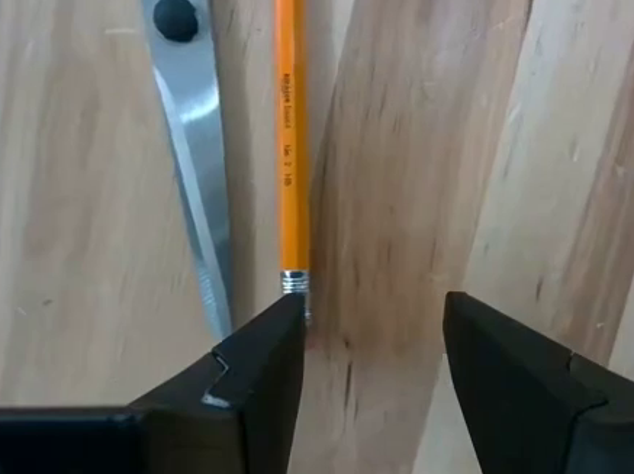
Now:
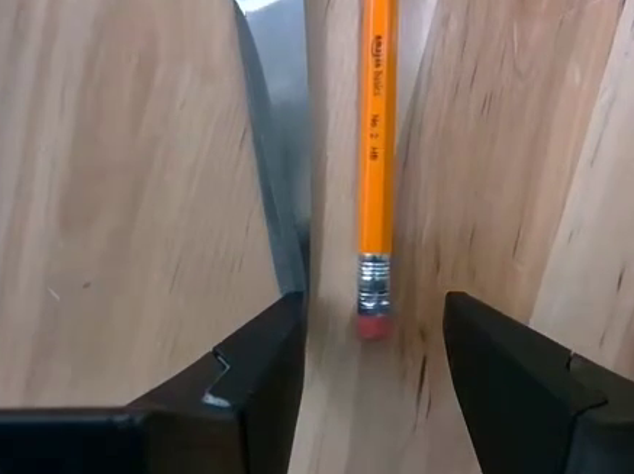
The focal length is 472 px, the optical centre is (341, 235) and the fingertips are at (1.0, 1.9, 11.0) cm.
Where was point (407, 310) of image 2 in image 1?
[330, 321]
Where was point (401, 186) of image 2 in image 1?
[319, 207]
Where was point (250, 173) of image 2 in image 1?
[181, 202]
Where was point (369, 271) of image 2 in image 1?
[289, 286]
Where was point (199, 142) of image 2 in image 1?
[137, 175]
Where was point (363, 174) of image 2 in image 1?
[280, 199]
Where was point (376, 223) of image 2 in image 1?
[293, 245]
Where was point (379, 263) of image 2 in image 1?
[298, 278]
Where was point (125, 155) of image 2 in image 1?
[76, 187]
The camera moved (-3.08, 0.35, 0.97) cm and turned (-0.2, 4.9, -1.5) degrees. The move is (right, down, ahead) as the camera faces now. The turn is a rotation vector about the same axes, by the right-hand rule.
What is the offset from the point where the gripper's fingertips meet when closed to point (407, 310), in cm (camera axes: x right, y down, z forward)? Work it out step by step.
Same point in image 1: (330, 321)
Lens distortion: small
With the camera's turn undone = (330, 321) rotated by (0.2, -4.9, 1.5) degrees = (287, 319)
Shift in x = 287 - 407 = -120 px
Pixels from centre = 287 - 341 = -54 px
Depth = (focal length · move right - pixels from centre · move ahead) / shift = (472 · (-3.08) - (-54) · 0.97) / (-120) = (-1453.76 - (-52.38)) / (-120) = -1401.38 / (-120) = 11.7 cm
Right of the camera = (x - centre x) · depth / focal length = (407 - 341) · 11.7 / 472 = 1.6 cm
Down from the camera = (y - centre y) · depth / focal length = (310 - 235) · 11.7 / 472 = 1.9 cm
From the fingertips = (right, down, depth) - fingertips = (1.6, 1.9, 11.7) - (1.0, 1.9, 11.0) = (0.6, 0.0, 0.7) cm
If I closed now, would that point be between the fingertips? maybe
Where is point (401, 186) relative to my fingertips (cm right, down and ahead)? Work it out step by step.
Same point in image 1: (319, 207)
Lens distortion: small
With the camera's turn undone = (319, 207) rotated by (0.2, -4.9, 1.5) degrees = (279, 204)
Shift in x = 279 - 401 = -122 px
Pixels from centre = 279 - 341 = -62 px
Depth = (focal length · move right - pixels from centre · move ahead) / shift = (472 · (-3.08) - (-62) · 0.97) / (-122) = (-1453.76 - (-60.14)) / (-122) = -1393.62 / (-122) = 11.4 cm
Right of the camera = (x - centre x) · depth / focal length = (401 - 341) · 11.4 / 472 = 1.4 cm
Down from the camera = (y - centre y) · depth / focal length = (186 - 235) · 11.4 / 472 = -1.2 cm
From the fingertips = (right, down, depth) - fingertips = (1.4, -1.2, 11.4) - (1.0, 1.9, 11.0) = (0.4, -3.1, 0.4) cm
If I closed now, would that point be between the fingertips? no
